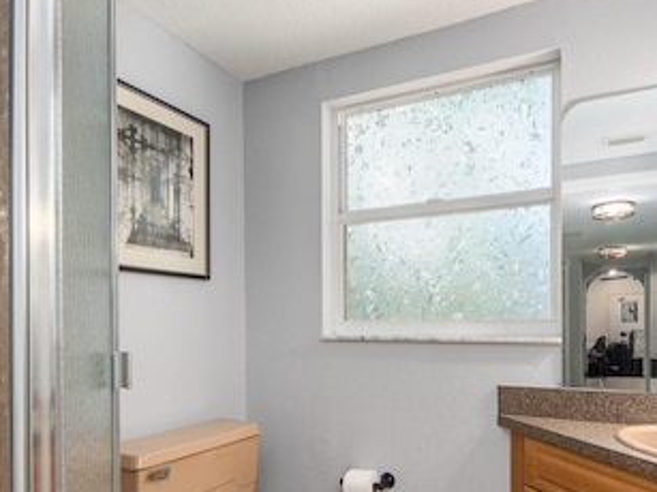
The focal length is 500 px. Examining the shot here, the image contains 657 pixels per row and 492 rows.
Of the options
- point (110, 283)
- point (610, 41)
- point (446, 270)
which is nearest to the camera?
point (110, 283)

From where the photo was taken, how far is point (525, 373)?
1641 mm

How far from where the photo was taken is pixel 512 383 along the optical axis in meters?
1.66

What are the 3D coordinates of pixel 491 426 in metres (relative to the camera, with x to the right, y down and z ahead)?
(0.58, 0.65, 1.67)

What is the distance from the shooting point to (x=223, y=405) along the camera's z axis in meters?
2.08

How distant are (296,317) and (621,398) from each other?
1.26 m

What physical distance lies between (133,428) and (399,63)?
1668mm

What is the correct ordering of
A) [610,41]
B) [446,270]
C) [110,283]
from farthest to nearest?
[446,270] > [610,41] > [110,283]

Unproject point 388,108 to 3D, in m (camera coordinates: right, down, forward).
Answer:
(0.27, -0.56, 2.17)

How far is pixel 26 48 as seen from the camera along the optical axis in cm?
64

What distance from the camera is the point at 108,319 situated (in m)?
1.05

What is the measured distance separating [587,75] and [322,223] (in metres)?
1.10

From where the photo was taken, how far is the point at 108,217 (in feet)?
3.49

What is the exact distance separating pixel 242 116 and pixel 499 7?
45.6 inches

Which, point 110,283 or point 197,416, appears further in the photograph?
point 197,416

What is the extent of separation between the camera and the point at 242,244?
2296 mm

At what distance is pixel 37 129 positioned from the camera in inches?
25.4

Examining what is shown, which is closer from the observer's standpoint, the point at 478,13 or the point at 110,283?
the point at 110,283

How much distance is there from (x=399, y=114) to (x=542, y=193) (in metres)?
0.69

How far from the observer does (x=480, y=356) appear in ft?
5.65

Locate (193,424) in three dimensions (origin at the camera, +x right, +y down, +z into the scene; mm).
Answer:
(-507, 698, 1911)

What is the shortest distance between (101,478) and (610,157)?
5.54 ft

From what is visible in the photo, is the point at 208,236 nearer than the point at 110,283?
No
